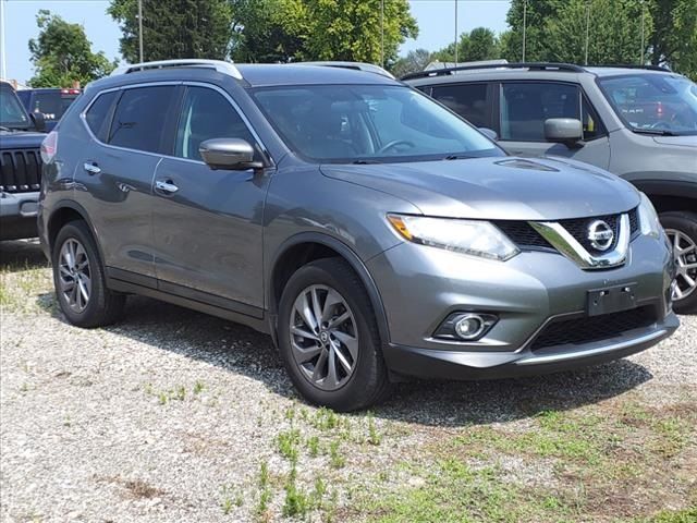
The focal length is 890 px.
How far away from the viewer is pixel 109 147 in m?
6.32

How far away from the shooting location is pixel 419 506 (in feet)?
11.3

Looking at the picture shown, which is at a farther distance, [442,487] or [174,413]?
[174,413]

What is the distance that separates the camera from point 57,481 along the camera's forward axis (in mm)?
3996

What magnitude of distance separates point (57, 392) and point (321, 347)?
1752 mm

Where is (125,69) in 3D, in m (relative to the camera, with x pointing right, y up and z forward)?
(-1.69, 1.46, 6.78)

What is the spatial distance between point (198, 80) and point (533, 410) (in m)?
2.93

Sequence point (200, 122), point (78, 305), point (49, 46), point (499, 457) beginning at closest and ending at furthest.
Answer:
point (499, 457), point (200, 122), point (78, 305), point (49, 46)

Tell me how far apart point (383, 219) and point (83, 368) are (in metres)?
2.53

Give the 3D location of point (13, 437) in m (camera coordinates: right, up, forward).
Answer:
(-1.72, -0.90, 4.59)

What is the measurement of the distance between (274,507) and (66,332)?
11.8 feet

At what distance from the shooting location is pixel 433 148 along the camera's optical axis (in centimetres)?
525

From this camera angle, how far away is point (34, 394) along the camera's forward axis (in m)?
5.24

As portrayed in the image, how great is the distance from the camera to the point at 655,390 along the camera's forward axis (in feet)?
15.7

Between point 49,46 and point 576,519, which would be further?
point 49,46

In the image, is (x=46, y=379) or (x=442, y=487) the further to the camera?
(x=46, y=379)

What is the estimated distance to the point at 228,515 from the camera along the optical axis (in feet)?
11.6

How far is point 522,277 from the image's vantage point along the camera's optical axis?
4.05m

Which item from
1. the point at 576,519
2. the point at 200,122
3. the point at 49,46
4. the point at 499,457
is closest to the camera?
the point at 576,519

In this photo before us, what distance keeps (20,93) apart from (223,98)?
20802 mm

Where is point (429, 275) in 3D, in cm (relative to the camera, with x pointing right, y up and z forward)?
(37, -6, 404)

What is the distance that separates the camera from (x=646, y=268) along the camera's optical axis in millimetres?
4453

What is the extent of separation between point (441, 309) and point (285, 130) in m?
1.60
